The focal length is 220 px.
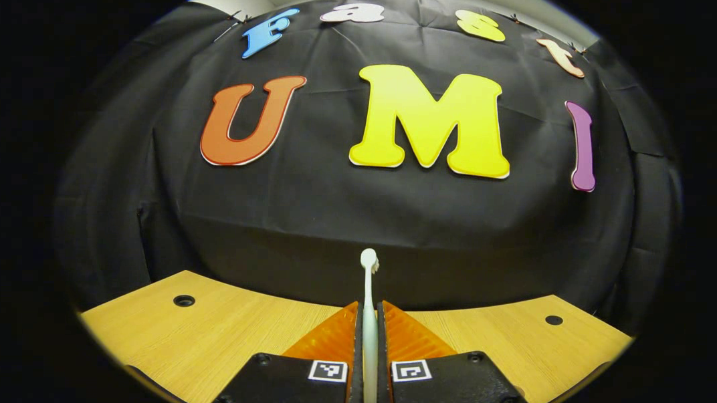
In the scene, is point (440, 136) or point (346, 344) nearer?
point (346, 344)

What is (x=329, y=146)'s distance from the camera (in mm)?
403

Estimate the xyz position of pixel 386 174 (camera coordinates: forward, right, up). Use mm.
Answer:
(388, 52, 58)

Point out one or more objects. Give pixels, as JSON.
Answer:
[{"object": "white toothbrush", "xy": [368, 285]}, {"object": "wooden desktop", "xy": [215, 345]}]

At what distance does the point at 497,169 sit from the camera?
0.358 metres

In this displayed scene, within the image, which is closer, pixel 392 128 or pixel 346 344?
pixel 346 344

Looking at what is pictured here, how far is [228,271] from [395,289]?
0.373 metres

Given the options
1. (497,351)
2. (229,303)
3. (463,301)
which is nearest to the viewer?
(497,351)

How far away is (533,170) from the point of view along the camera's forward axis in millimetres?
343

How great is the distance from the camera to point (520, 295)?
1.173 ft

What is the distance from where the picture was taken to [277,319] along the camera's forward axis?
292 millimetres

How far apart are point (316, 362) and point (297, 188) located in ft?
1.190

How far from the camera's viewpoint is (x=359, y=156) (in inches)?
15.48

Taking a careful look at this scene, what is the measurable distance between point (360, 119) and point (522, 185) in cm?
36.8

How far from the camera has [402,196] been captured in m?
0.380

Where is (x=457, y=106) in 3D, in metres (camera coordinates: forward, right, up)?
(0.375, 0.202, 0.232)

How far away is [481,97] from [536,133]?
6.39 inches

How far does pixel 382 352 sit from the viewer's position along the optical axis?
72 millimetres
